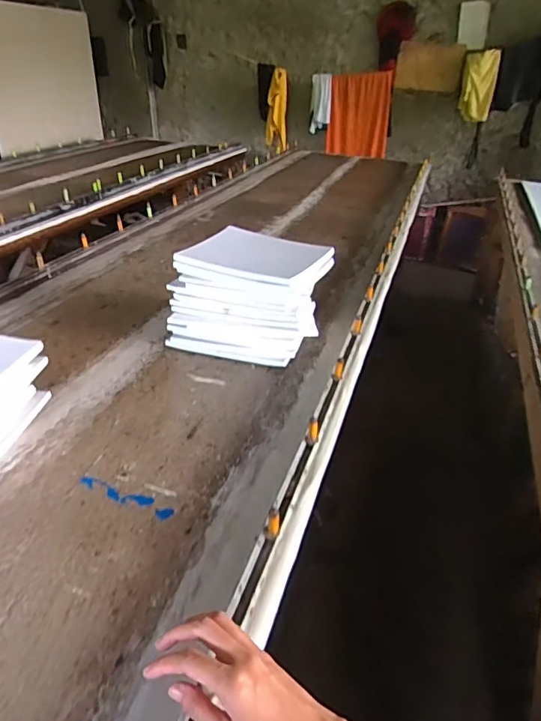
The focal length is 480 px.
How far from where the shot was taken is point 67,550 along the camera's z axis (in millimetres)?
619

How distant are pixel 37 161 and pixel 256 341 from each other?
2122mm

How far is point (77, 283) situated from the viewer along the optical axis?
1.34m

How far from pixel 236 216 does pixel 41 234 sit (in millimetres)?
750

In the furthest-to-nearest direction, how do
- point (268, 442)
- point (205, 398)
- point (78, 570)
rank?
1. point (205, 398)
2. point (268, 442)
3. point (78, 570)

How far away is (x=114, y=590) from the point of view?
0.58 metres

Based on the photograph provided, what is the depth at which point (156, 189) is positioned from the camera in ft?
7.27

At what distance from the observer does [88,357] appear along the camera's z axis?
100.8 cm

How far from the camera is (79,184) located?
6.540 feet

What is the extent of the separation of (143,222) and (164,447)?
1.15 m

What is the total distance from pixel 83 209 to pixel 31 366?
1335 mm

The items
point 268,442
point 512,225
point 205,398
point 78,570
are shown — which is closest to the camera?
point 78,570

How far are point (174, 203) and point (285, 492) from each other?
157.0 centimetres

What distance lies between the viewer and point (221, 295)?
96.7cm

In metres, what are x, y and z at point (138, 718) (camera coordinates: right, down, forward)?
(-0.130, 0.354, 0.474)

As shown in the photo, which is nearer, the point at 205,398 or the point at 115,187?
the point at 205,398

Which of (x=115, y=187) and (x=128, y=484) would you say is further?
(x=115, y=187)

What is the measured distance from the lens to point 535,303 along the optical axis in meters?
1.35

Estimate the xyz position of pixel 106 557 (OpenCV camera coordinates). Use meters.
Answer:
(-0.212, 0.253, 0.616)

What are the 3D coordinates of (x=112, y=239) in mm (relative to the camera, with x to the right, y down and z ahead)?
(-511, -392, 1550)

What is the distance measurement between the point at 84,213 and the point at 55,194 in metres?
0.14

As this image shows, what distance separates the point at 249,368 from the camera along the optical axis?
1000 mm

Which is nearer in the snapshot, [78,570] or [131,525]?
[78,570]
